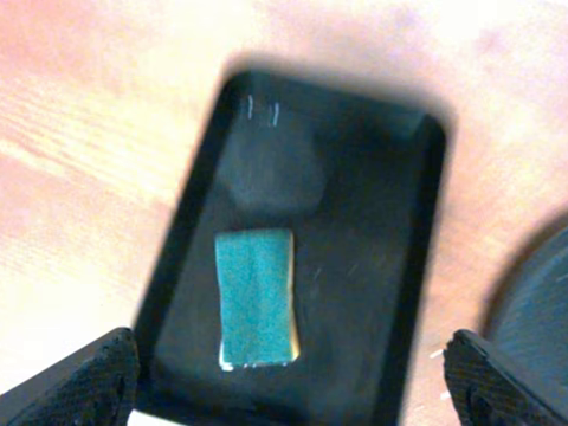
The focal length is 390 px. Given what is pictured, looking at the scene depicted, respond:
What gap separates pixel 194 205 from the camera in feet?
1.06

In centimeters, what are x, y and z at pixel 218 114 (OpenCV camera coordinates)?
(-5.9, -8.9, 34.9)

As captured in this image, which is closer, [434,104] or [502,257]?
[502,257]

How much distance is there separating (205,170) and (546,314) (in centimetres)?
30.3

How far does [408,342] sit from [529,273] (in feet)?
0.38

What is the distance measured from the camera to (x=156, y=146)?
1.137ft

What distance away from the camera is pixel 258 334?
0.27 meters

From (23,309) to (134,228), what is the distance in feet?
0.34

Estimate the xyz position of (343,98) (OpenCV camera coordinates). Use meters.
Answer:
(0.050, -0.095, 0.319)

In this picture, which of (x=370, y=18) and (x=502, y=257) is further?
(x=370, y=18)

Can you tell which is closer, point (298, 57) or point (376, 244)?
point (376, 244)

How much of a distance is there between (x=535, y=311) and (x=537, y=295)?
14 millimetres

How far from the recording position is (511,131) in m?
0.35

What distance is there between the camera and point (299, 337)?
299 mm

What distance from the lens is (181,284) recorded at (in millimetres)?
309

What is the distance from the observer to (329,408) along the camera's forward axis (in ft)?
0.93

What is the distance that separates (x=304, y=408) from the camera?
28.4 centimetres
